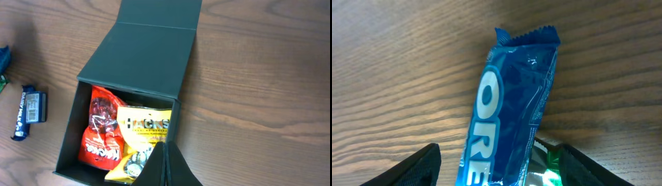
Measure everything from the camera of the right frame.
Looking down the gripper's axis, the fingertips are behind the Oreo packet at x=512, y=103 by 1.5 centimetres.
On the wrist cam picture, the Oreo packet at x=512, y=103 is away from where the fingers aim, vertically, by 2.4 centimetres up.
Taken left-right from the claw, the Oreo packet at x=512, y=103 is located 0.9 centimetres to the right.
